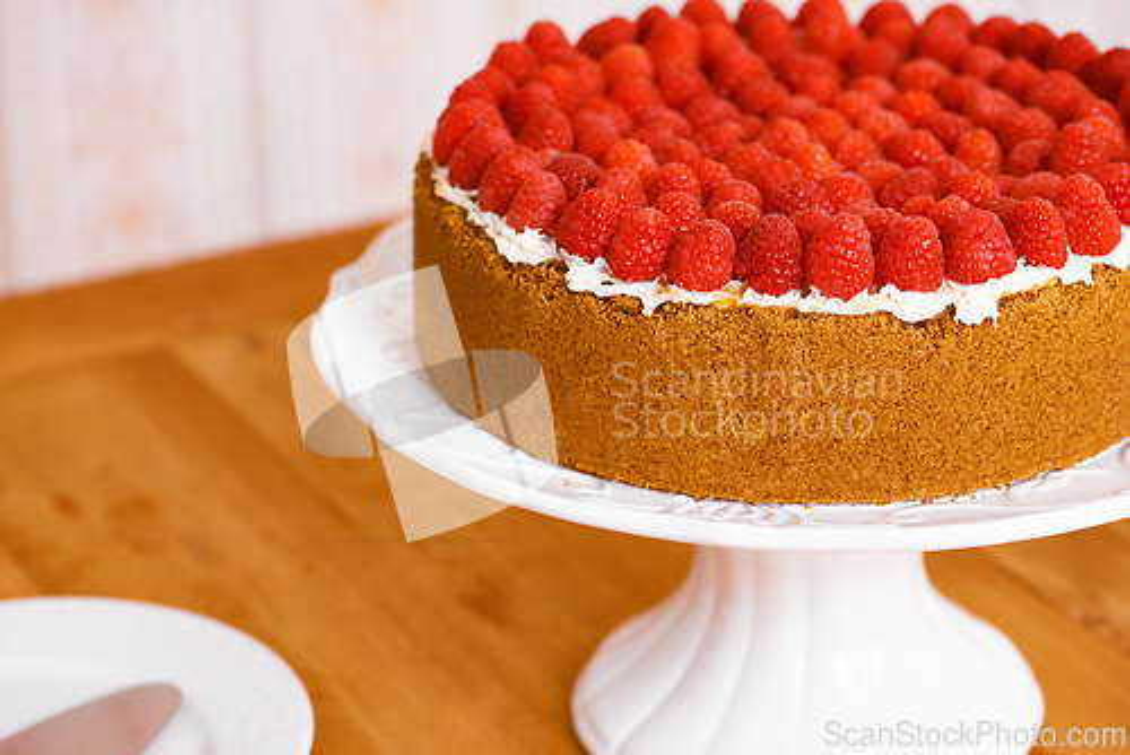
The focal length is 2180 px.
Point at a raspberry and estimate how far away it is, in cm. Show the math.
Location: (841, 258)
Edges: (832, 297), (850, 215)
Size in the image = √((850 − 832)² + (297 − 215)²) = 84 px
True size ≈ 2.3 cm
Depth = focal length × true size ÷ size in the image = 2180 × 2.3 ÷ 84 = 59.7 cm
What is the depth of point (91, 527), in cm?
77.6
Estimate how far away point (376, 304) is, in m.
0.722
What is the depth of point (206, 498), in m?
0.792
